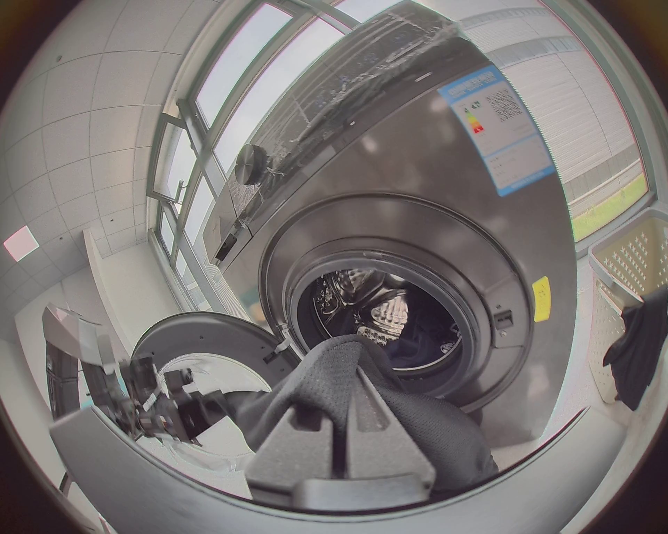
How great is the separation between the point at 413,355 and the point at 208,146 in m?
2.111

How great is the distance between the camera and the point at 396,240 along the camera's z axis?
190 mm

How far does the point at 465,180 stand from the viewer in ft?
0.417

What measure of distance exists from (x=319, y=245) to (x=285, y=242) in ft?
0.188

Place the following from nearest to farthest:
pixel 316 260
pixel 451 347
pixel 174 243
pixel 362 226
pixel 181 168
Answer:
1. pixel 362 226
2. pixel 316 260
3. pixel 451 347
4. pixel 181 168
5. pixel 174 243

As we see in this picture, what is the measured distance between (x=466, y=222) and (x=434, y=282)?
7.2 centimetres

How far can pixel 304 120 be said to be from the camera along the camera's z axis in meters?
0.162

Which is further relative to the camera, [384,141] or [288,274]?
[288,274]

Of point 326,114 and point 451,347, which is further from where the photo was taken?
point 451,347

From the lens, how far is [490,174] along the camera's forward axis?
11.4 centimetres

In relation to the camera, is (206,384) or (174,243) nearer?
(206,384)

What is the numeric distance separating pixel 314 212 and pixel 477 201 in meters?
0.176

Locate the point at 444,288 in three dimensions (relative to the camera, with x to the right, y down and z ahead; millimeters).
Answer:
(120, 24, 179)

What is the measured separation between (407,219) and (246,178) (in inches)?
8.44

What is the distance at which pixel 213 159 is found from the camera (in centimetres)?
131.6

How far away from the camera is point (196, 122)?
122.3 cm

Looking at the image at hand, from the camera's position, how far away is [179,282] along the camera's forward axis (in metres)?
2.902

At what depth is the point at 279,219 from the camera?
243 mm

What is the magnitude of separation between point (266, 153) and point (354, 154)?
0.397 ft

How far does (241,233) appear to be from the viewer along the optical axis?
0.962ft

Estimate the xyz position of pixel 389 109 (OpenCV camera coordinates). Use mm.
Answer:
(50, -143, 129)

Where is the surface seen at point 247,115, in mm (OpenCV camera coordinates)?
(-665, -1163, 1048)

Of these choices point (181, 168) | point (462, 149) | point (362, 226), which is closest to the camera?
point (462, 149)
